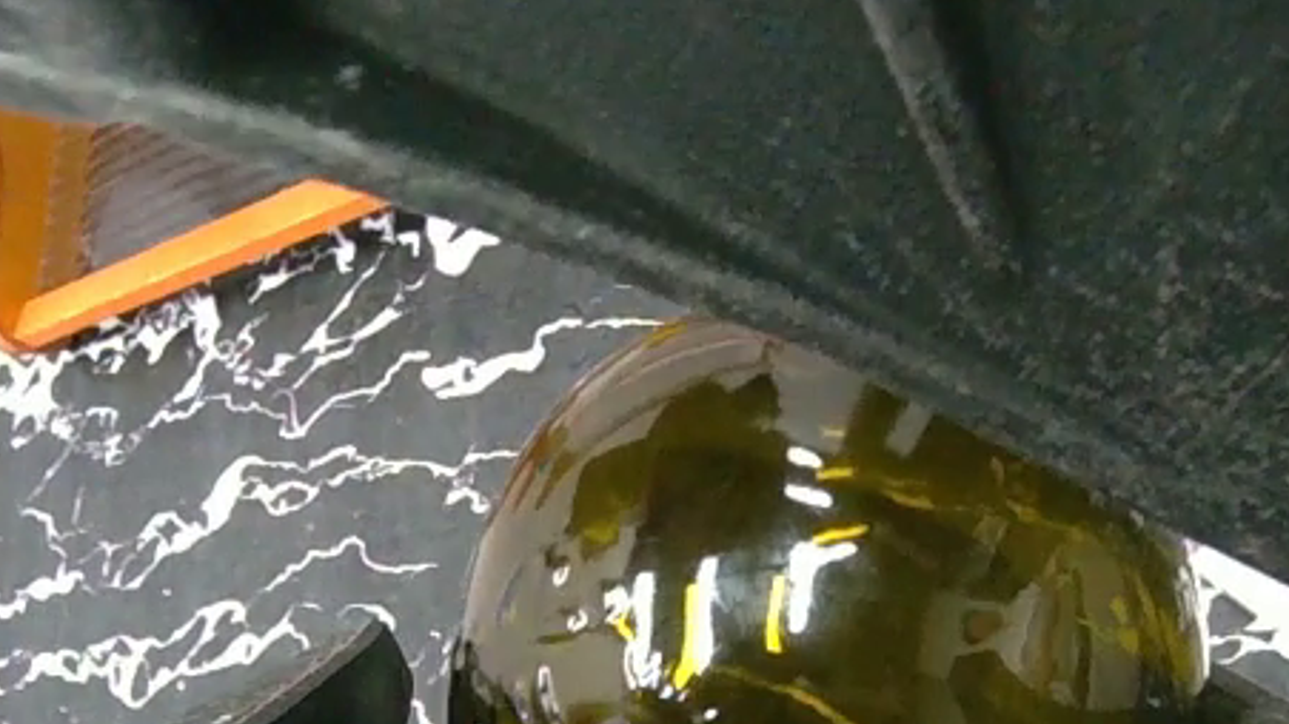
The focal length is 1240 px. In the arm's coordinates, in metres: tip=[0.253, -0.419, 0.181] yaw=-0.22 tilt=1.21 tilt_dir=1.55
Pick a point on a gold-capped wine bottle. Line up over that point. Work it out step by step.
Gold-capped wine bottle: pixel (831, 659)
Going straight down, the gripper lands at: (759, 668)
Offset right in the picture: about 0.029 m
Offset up in the picture: about -0.008 m
Picture right, in the arm's axes = (cos(yaw), sin(yaw)) = (cos(-0.22), sin(-0.22)) = (0.976, -0.218)
Picture up, in the arm's axes = (-sin(yaw), cos(yaw)) = (0.218, 0.976)
Move = offset right * picture right + offset up * picture up = 0.029 * (0.976, -0.218) + (-0.008) * (0.218, 0.976) = (0.027, -0.014) m
Target = tip + move = (0.253, -0.419) + (0.027, -0.014) = (0.280, -0.433) m
Distance to move = sqrt(0.027^2 + (-0.014)^2) = 0.030 m
Lined up before moving (within 0.02 m)? 0.030 >= 0.02, so no
